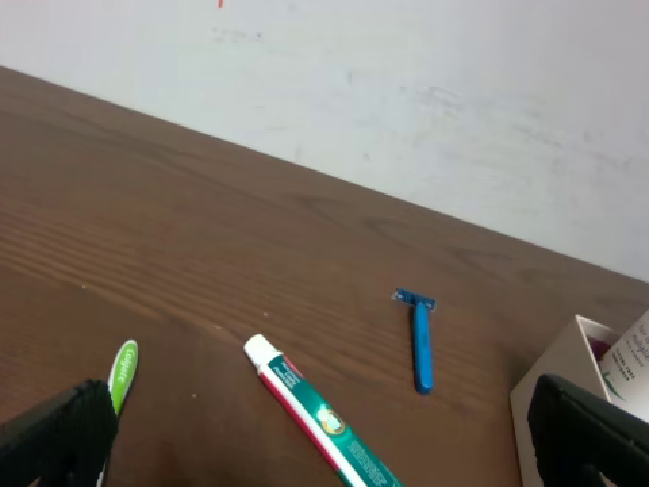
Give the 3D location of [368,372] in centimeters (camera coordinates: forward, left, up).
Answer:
(33.3, -3.3, -9.8)

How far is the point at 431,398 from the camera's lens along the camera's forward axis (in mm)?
331

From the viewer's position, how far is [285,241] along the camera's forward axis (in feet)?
1.461

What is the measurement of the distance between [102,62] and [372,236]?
42.3 centimetres

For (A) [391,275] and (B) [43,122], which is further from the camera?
(B) [43,122]

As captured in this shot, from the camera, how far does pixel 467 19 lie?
497 mm

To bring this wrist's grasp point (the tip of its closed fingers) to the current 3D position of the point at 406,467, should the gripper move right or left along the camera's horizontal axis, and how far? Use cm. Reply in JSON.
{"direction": "right", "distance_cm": 5.5}

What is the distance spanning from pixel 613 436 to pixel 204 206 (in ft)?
1.406

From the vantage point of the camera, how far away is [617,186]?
577mm

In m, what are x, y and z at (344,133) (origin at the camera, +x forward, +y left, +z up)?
(0.582, -0.026, 0.146)

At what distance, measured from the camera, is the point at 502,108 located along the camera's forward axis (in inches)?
21.40

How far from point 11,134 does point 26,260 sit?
0.713ft

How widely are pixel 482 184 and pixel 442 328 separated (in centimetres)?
26.7

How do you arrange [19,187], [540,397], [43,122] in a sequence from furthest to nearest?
[43,122] > [19,187] > [540,397]

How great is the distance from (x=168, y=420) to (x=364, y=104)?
43.8cm

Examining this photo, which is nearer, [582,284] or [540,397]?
[540,397]

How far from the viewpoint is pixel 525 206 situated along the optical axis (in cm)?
60.6

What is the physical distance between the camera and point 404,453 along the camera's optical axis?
28.3cm

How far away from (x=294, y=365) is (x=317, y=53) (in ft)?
1.270

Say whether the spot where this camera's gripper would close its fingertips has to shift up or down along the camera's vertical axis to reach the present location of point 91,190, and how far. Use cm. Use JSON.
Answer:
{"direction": "up", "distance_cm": 8.5}

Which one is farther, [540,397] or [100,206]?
[100,206]

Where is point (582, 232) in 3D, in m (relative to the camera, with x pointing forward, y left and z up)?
(0.616, -0.357, 0.016)

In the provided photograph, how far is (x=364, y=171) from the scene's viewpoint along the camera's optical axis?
607 millimetres

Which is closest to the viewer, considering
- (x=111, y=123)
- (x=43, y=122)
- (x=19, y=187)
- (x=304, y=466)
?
(x=304, y=466)

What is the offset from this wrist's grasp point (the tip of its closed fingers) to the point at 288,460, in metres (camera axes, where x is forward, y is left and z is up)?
(0.160, 0.017, -0.093)

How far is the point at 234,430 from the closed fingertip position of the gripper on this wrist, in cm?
18.9

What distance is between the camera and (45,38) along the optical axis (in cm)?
56.2
